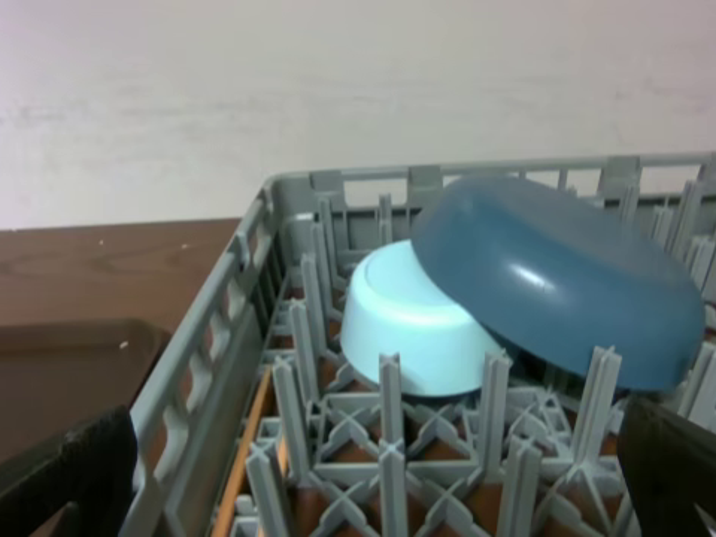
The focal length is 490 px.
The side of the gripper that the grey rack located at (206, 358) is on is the left.
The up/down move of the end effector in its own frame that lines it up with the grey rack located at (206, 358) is 0.085 m down.
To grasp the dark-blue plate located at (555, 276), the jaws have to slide right.
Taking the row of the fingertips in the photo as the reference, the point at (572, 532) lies below it.
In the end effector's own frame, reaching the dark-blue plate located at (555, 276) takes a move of 0.094 m to the right, 0.039 m down and 0.156 m forward.
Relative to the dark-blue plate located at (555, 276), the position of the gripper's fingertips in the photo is lower.
